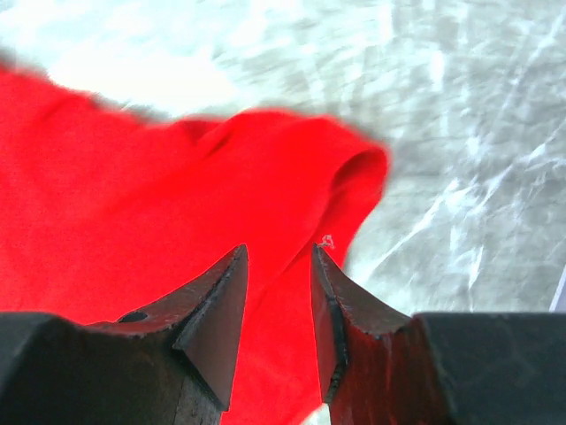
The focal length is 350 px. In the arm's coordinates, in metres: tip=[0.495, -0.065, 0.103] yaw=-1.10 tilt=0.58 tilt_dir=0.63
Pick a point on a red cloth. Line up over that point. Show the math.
Red cloth: at (122, 207)
Going straight down, the gripper lands at: (295, 204)
Gap right in the picture ≈ -0.120 m
Gap up in the picture ≈ -0.007 m
Picture right, in the arm's axes = (cos(yaw), sin(yaw)) = (cos(-1.10), sin(-1.10)) = (0.454, -0.891)
Picture up, in the arm's axes = (-sin(yaw), cos(yaw)) = (0.891, 0.454)
Move = gap right × picture right + gap up × picture up = -0.120 × (0.454, -0.891) + (-0.007) × (0.891, 0.454) = (-0.061, 0.104) m
Target = tip + move = (0.495, -0.065) + (-0.061, 0.104) = (0.434, 0.039) m
Distance to move = √((-0.061)² + 0.104²) = 0.121 m
Lined up already (within 0.02 m)? 0.121 ≥ 0.02, so no
